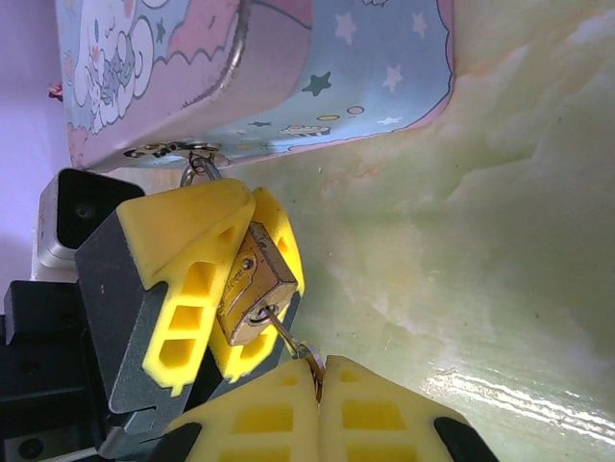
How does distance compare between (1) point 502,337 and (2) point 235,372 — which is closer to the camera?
(1) point 502,337

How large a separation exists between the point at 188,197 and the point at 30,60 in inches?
29.83

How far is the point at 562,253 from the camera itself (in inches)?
3.70

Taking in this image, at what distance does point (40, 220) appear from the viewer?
168 millimetres

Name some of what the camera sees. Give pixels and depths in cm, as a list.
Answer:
- padlock [252,283]: 10.7 cm
- thin key [277,322]: 11.2 cm

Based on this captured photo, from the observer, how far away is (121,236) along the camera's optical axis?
0.11 metres

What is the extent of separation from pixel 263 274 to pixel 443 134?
70 mm

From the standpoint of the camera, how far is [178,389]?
0.11 meters

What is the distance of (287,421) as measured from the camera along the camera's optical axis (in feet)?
0.23

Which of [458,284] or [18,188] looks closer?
[458,284]

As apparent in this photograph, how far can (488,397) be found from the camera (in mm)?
111

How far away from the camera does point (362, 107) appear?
0.10 metres

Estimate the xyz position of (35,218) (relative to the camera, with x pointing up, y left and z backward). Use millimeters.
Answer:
(24, 481, -647)

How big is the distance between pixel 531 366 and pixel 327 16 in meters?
0.10

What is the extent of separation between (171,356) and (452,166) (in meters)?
0.10

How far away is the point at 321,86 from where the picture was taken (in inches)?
3.42

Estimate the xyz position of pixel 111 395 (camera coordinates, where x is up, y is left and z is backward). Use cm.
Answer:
(-4.4, 5.3, -9.9)

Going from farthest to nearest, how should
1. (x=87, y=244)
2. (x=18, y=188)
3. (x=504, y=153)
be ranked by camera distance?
(x=18, y=188), (x=87, y=244), (x=504, y=153)
